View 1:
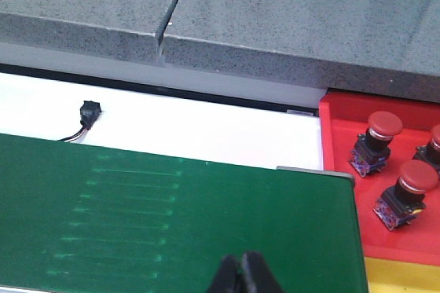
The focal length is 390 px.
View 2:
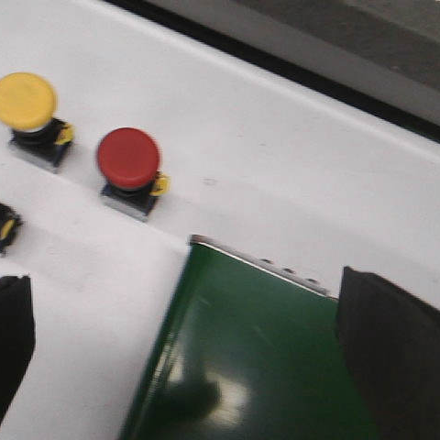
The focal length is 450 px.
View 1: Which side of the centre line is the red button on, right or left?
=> right
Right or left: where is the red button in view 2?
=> left
